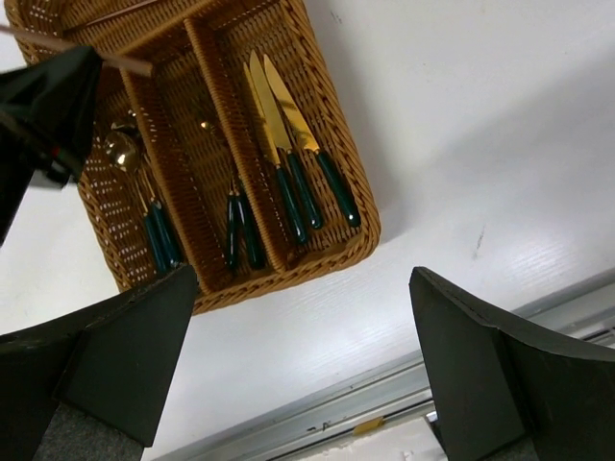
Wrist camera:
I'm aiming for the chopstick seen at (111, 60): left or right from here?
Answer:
left
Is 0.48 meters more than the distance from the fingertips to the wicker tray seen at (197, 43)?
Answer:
yes
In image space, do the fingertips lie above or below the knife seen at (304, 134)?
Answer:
below
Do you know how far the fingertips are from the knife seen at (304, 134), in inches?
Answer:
~10.1 inches
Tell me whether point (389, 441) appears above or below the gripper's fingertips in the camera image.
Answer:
below
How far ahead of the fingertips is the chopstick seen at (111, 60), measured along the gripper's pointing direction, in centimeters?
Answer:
~25.8 centimeters
